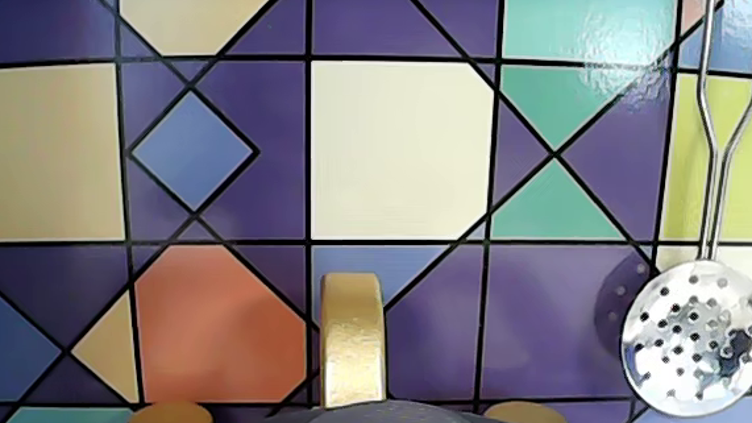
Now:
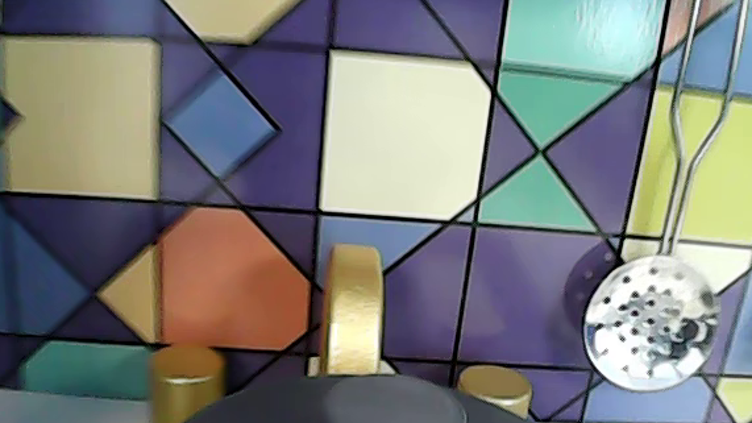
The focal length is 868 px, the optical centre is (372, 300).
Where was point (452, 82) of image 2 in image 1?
[449, 85]
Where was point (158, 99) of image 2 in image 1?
[120, 127]
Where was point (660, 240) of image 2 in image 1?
[698, 244]
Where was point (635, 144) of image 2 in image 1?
[660, 138]
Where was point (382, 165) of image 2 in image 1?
[377, 183]
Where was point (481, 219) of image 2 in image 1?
[493, 236]
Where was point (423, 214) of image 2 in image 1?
[428, 234]
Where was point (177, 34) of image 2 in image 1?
[137, 53]
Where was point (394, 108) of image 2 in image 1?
[385, 117]
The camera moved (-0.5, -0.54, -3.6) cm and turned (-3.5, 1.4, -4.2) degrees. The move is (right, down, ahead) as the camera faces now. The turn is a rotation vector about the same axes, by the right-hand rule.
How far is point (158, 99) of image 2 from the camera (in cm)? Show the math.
Match in image 1: (120, 127)
Lens distortion: small
With the camera's turn undone = (120, 127) rotated by (3.5, -1.4, 4.2) degrees = (109, 50)
Disparity in x = 109 - 158 = -49 px
Pixels from centre = 109 - 372 = -263 px
Depth = (focal length * move right - pixels from centre * move ahead) / disparity = (868 * (-0.5) - (-263) * (-3.6)) / (-49) = (-434 - 946.8) / (-49) = -1380.8 / (-49) = 28.2 cm
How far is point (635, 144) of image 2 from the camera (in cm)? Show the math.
Match in image 1: (660, 138)
Lens distortion: small
With the camera's turn undone = (660, 138) rotated by (3.5, -1.4, 4.2) degrees = (653, 105)
Disparity in y = 105 - 144 = -39 px
Pixels from centre = 105 - 300 = -195 px
Depth = (focal length * move down - pixels from centre * move ahead) / disparity = (868 * (-0.54) - (-195) * (-3.6)) / (-39) = (-468.72 - 702) / (-39) = -1170.72 / (-39) = 30.0 cm
